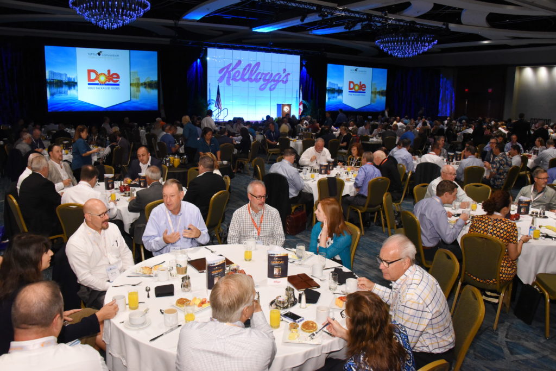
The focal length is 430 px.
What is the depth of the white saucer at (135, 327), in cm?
260.2
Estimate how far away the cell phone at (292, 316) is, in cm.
274.0
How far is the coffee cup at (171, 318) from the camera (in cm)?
260.9
